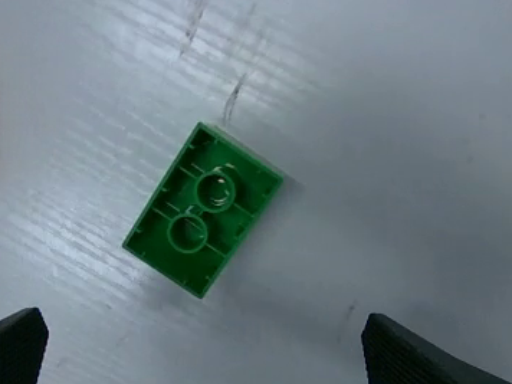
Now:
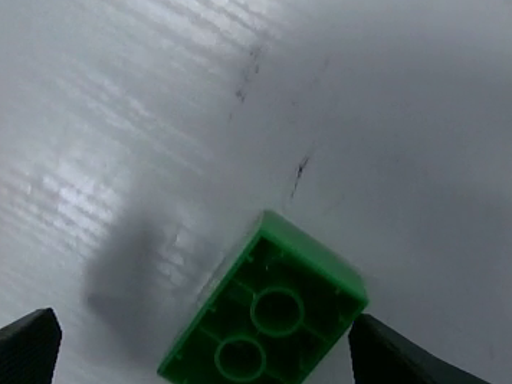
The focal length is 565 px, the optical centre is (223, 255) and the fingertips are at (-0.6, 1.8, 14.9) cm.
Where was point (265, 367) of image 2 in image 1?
[206, 236]
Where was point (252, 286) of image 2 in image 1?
[194, 172]
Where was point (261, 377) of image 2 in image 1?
[203, 247]
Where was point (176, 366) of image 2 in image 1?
[137, 238]
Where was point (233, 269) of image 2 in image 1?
[179, 157]
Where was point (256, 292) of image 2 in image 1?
[198, 177]
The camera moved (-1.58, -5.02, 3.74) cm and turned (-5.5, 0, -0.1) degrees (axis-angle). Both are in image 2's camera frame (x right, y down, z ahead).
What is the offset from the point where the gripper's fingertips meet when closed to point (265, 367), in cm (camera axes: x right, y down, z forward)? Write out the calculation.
In image 1: (206, 236)
Lens distortion: small
Corrected for the turn = (206, 236) rotated by (5.5, 0, 0.1) degrees = (206, 181)
Shift in y = 181 − 367 = -186 px
Pixels from centre = 181 − 255 = -74 px
Depth = (focal length × move down − pixels from centre × move ahead) ÷ shift = (565 × (-5.02) − (-74) × 3.74) ÷ (-186) = (-2836.3 − (-276.76)) ÷ (-186) = -2559.54 ÷ (-186) = 13.8 cm
Right of the camera = (x − centre x) × depth ÷ focal length = (265 − 223) × 13.8 ÷ 565 = 1.0 cm
Down from the camera = (y − centre y) × depth ÷ focal length = (367 − 255) × 13.8 ÷ 565 = 2.7 cm
From the fingertips = (right, down, depth) − fingertips = (1.0, 2.7, 13.8) − (-0.6, 1.8, 14.9) = (1.6, 0.9, -1.1) cm
Between the fingers? yes
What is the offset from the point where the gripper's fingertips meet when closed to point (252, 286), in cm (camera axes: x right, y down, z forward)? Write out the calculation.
In image 1: (194, 172)
Lens distortion: small
Corrected for the turn = (194, 172) rotated by (5.5, 0, 0.1) degrees = (194, 116)
Shift in y = 116 − 286 = -170 px
Pixels from centre = 116 − 255 = -139 px
Depth = (focal length × move down − pixels from centre × move ahead) ÷ shift = (565 × (-5.02) − (-139) × 3.74) ÷ (-170) = (-2836.3 − (-519.86)) ÷ (-170) = -2316.44 ÷ (-170) = 13.6 cm
Right of the camera = (x − centre x) × depth ÷ focal length = (252 − 223) × 13.6 ÷ 565 = 0.7 cm
Down from the camera = (y − centre y) × depth ÷ focal length = (286 − 255) × 13.6 ÷ 565 = 0.7 cm
From the fingertips = (right, down, depth) − fingertips = (0.7, 0.7, 13.6) − (-0.6, 1.8, 14.9) = (1.3, -1.1, -1.3) cm
Between the fingers? maybe
